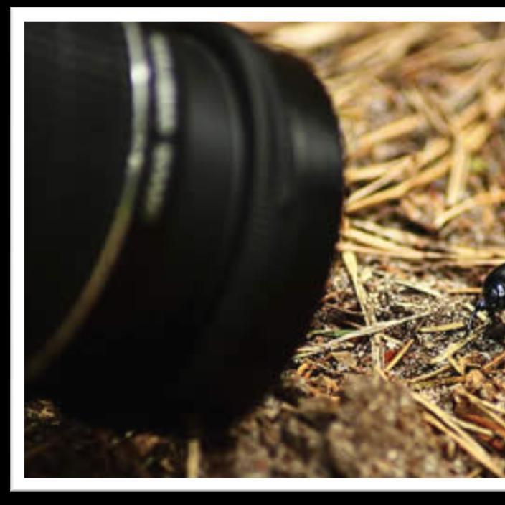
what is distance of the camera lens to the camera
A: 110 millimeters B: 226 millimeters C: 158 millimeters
B: 226 millimeters
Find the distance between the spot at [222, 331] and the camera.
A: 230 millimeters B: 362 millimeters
A: 230 millimeters
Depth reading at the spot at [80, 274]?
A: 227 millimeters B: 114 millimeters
A: 227 millimeters
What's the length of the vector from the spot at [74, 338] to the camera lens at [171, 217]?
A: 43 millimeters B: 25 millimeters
B: 25 millimeters
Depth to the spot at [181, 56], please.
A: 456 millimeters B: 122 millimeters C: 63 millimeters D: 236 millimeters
D: 236 millimeters
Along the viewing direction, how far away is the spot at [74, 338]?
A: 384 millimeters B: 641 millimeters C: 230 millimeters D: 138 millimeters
C: 230 millimeters
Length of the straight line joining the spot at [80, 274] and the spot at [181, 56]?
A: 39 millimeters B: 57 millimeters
A: 39 millimeters
